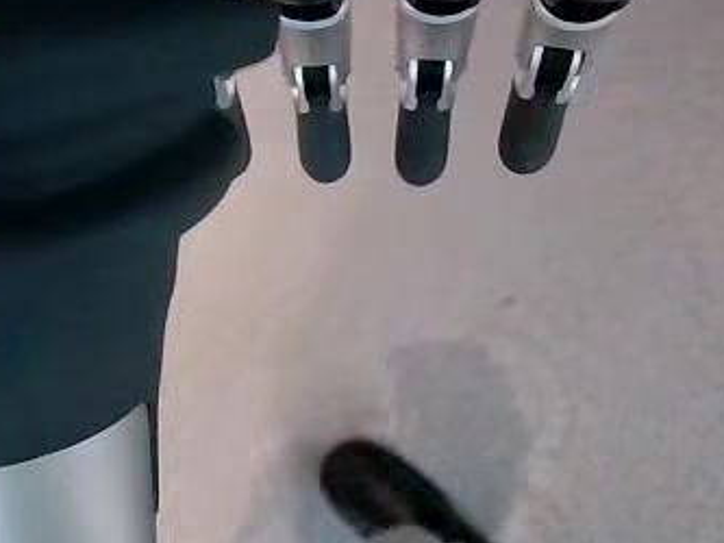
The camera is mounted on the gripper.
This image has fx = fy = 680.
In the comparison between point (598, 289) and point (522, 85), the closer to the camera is point (522, 85).
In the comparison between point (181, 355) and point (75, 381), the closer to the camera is point (75, 381).
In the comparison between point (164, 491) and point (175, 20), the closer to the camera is point (175, 20).
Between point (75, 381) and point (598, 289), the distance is 58.3 cm.
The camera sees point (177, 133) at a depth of 7.1 cm.
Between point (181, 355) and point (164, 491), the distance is 12.5 cm.
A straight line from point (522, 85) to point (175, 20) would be 13.0 cm long.
